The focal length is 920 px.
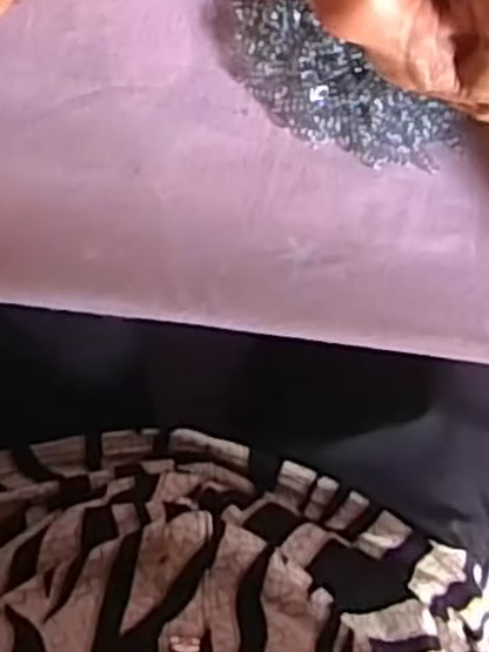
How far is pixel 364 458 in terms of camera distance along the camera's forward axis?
1.643 feet

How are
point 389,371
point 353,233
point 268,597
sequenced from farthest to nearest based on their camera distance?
point 389,371 > point 268,597 > point 353,233

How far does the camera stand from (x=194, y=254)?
33.5cm

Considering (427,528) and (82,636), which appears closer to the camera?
(82,636)

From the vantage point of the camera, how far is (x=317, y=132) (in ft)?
1.08

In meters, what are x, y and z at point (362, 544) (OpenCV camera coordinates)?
(0.064, 0.117, 0.509)

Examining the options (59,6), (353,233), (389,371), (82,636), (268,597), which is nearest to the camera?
(59,6)

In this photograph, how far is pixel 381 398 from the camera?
0.50 metres

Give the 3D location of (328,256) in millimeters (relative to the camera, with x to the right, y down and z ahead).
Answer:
(32, -26, 343)

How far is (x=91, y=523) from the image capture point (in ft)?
1.43

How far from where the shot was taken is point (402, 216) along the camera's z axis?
0.34 meters

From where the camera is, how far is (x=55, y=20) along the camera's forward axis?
12.32 inches

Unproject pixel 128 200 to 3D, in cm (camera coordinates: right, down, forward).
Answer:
(-4.2, -4.6, 32.8)

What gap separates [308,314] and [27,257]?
10.6 cm

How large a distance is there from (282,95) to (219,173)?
3.6 cm

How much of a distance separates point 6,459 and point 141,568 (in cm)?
11.5

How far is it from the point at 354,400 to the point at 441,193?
0.19m

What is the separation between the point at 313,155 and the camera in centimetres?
33.5

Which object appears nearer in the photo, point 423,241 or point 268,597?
point 423,241

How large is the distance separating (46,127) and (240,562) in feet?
0.70

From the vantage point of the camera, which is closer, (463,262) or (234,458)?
(463,262)

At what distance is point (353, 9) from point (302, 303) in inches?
6.05

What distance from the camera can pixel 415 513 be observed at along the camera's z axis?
0.50 metres
